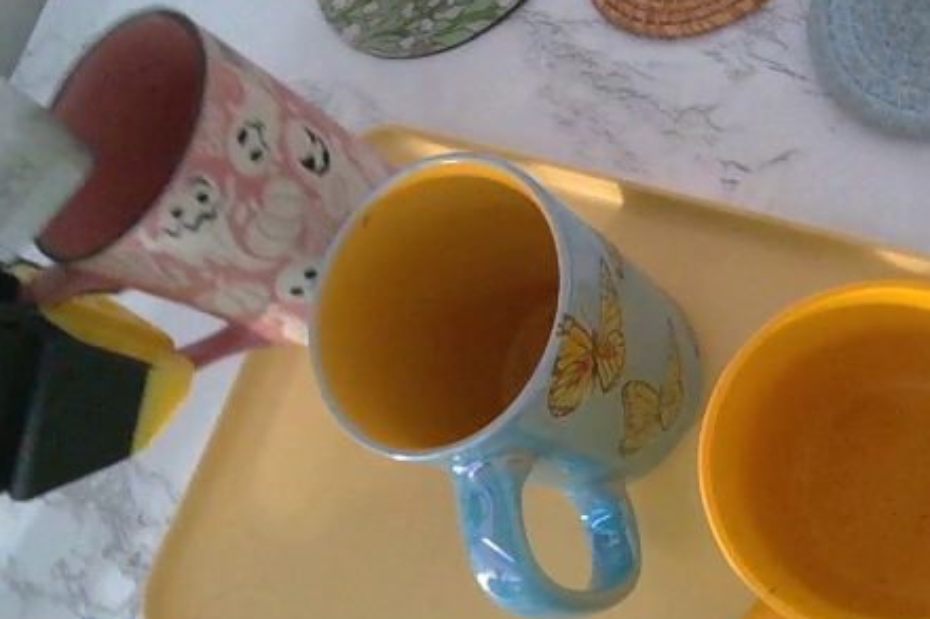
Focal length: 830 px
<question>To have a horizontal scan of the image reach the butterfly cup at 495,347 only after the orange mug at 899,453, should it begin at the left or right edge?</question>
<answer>right</answer>
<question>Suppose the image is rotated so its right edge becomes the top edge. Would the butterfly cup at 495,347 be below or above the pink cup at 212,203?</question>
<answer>above</answer>
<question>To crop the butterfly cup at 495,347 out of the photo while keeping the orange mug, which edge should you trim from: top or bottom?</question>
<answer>top</answer>
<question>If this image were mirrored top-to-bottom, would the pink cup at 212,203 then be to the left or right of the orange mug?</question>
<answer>left</answer>
